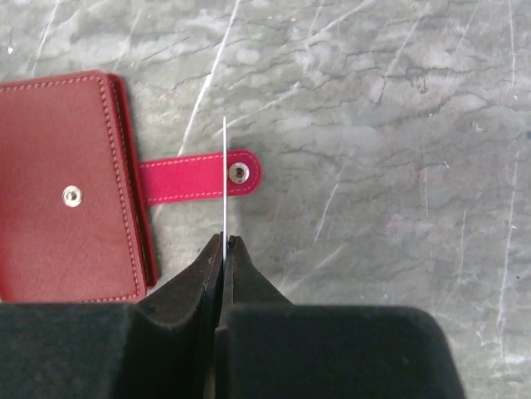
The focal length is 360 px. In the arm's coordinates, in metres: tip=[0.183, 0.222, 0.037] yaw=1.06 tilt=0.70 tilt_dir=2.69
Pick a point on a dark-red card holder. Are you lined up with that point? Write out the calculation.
Dark-red card holder: at (41, 188)
Going straight down, the gripper lands at: (233, 225)
Gap right in the picture: about -0.086 m
Gap up in the picture: about 0.020 m
Picture right, in the arm's axes = (cos(yaw), sin(yaw)) = (cos(1.06), sin(1.06)) = (0.489, 0.872)
Picture up, in the arm's axes = (-sin(yaw), cos(yaw)) = (-0.872, 0.489)
Move = gap right * picture right + gap up * picture up = -0.086 * (0.489, 0.872) + 0.020 * (-0.872, 0.489) = (-0.059, -0.065) m
Goal = tip + move = (0.183, 0.222) + (-0.059, -0.065) = (0.124, 0.157) m
Distance to move = sqrt((-0.059)^2 + (-0.065)^2) = 0.088 m
Lined up (within 0.02 m)? 0.088 >= 0.02, so no
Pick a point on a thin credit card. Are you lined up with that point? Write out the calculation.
Thin credit card: at (225, 166)
Going straight down, the gripper lands at: (233, 225)
Gap right in the picture: about -0.004 m
Gap up in the picture: about 0.029 m
Picture right, in the arm's axes = (cos(yaw), sin(yaw)) = (cos(1.06), sin(1.06)) = (0.489, 0.872)
Picture up, in the arm's axes = (-sin(yaw), cos(yaw)) = (-0.872, 0.489)
Move = gap right * picture right + gap up * picture up = -0.004 * (0.489, 0.872) + 0.029 * (-0.872, 0.489) = (-0.027, 0.011) m
Goal = tip + move = (0.183, 0.222) + (-0.027, 0.011) = (0.156, 0.233) m
Distance to move = sqrt((-0.027)^2 + 0.011^2) = 0.029 m
Lined up (within 0.02 m)? 0.029 >= 0.02, so no
